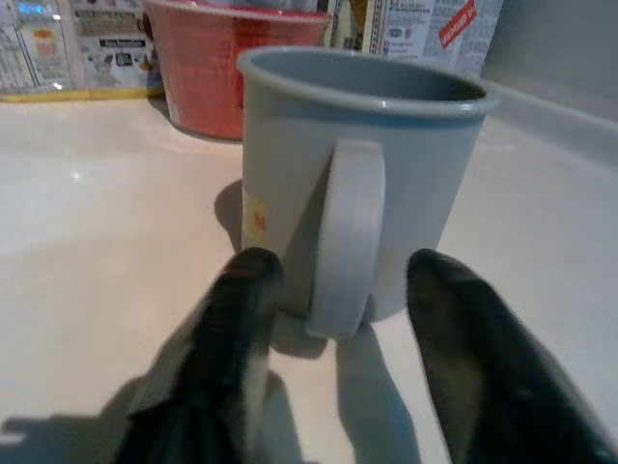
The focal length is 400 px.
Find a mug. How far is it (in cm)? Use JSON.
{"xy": [359, 140], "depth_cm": 10.7}
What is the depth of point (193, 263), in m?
0.166
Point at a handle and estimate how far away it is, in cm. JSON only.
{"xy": [349, 241], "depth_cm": 8.9}
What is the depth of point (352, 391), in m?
0.125
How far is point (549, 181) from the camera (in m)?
0.283
